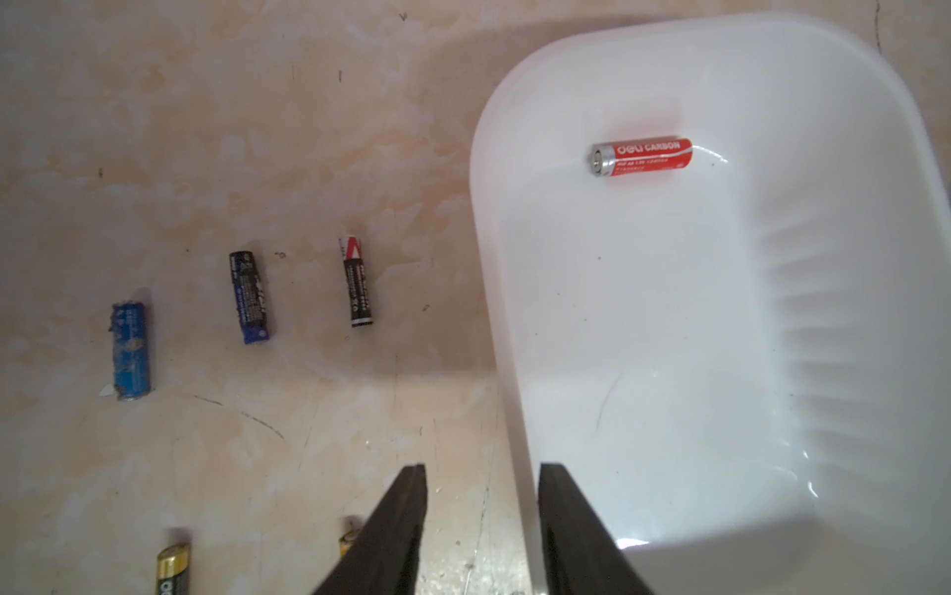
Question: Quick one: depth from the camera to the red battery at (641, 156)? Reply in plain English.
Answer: 167 mm, roughly.

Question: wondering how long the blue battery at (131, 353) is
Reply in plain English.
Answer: Roughly 42 mm.

